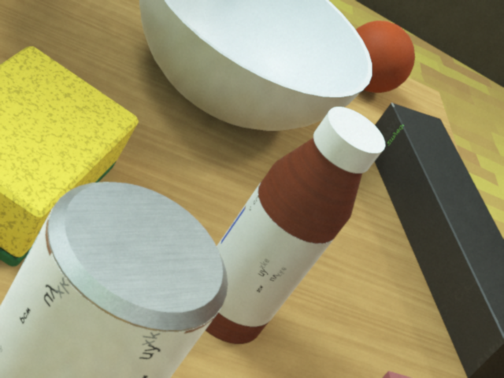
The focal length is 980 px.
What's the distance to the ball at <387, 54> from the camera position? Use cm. 74.5
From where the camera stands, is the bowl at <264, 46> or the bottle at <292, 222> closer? bottle
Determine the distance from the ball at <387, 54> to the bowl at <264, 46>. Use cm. 9.9
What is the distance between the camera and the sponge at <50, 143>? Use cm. 48.0
